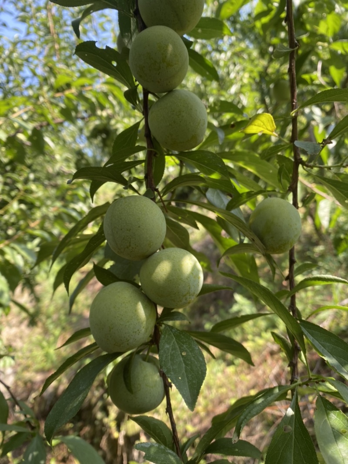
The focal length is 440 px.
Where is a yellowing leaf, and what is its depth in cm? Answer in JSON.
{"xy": [261, 125], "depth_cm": 35.2}
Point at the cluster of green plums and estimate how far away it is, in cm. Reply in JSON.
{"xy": [138, 304], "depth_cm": 28.9}
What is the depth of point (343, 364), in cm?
28.6
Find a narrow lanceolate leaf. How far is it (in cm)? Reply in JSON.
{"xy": [75, 394], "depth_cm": 28.4}
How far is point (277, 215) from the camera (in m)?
0.337
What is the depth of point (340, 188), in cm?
35.7
